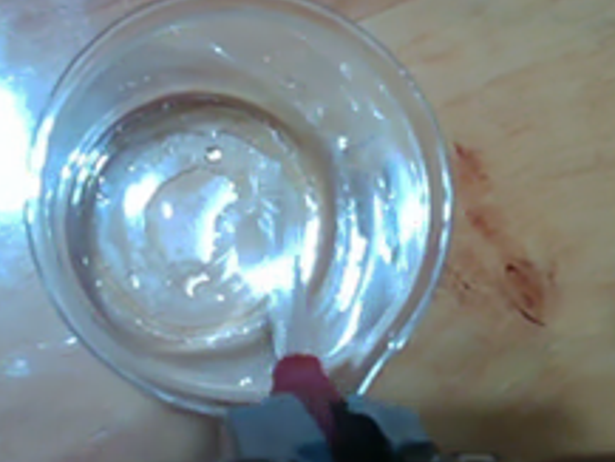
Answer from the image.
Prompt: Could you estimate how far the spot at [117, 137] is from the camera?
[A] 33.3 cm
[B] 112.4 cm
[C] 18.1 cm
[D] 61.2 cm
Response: A

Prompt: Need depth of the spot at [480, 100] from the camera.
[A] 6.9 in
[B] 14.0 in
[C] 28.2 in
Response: B

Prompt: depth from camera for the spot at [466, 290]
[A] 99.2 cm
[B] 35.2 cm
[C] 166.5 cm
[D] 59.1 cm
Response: B

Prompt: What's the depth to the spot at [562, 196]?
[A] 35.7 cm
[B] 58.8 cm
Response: A

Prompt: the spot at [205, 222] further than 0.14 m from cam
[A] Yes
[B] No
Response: A

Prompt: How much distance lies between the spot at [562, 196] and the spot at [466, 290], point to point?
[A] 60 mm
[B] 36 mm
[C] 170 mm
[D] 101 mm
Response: B

